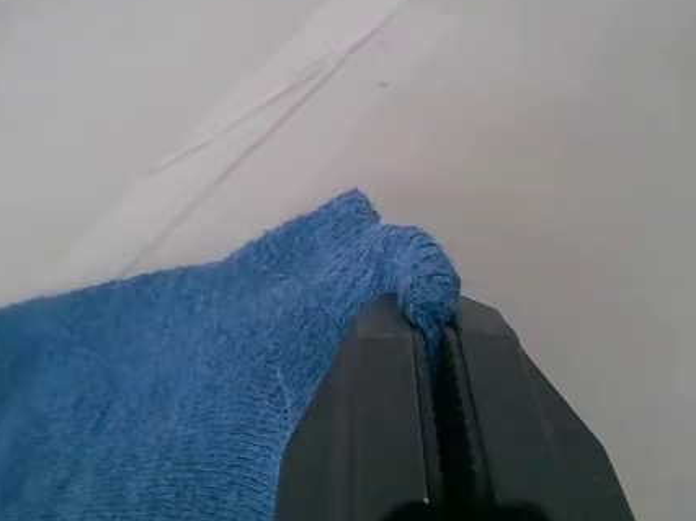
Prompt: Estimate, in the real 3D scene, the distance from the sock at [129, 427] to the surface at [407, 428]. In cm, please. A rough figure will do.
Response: 8 centimetres

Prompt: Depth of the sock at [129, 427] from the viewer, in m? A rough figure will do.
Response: 0.13 metres

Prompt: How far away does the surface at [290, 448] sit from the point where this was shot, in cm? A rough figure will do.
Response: 6 centimetres

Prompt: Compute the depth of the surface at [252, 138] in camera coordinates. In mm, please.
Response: 228 millimetres

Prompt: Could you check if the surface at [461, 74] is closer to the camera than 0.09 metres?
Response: no

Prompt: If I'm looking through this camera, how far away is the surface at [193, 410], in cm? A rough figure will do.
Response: 12 centimetres

